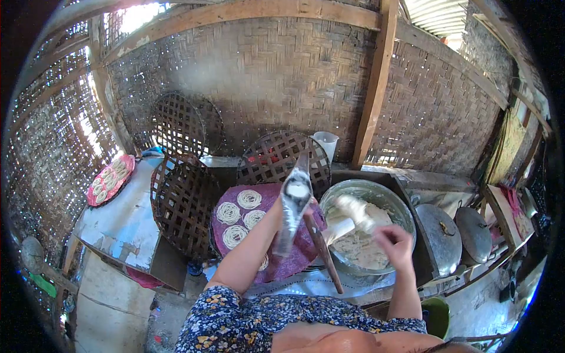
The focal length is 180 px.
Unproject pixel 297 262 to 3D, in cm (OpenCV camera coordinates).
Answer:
(4.1, 22.9, 44.5)

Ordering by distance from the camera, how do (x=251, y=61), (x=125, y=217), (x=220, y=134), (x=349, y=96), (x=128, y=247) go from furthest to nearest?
(x=220, y=134), (x=349, y=96), (x=251, y=61), (x=125, y=217), (x=128, y=247)

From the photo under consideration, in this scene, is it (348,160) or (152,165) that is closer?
(152,165)

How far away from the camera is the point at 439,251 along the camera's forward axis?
1.713 ft

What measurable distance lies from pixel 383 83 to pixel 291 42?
38.1 cm

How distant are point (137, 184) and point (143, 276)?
15.32 inches

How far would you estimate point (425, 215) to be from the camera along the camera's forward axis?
678 millimetres

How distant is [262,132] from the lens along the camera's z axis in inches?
33.56

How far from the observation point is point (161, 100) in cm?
73.0

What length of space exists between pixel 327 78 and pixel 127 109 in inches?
45.15

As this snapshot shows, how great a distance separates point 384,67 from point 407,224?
2.028 ft

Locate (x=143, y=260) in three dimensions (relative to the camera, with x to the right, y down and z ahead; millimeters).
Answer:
(-415, 247, 378)

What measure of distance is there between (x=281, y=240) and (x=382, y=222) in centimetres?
57.2

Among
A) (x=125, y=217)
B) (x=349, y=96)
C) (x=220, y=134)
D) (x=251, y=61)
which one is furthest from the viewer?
(x=220, y=134)

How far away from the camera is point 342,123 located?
0.79m

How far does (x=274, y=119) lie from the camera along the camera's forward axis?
2.617 ft

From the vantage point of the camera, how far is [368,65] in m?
0.57

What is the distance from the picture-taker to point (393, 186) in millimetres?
747

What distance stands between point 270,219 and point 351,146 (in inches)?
26.67

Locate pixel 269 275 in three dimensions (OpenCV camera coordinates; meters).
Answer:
(-0.036, 0.263, 0.431)

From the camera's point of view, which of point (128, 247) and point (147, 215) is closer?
point (128, 247)

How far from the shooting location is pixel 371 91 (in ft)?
2.02

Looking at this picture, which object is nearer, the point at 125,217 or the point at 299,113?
the point at 125,217
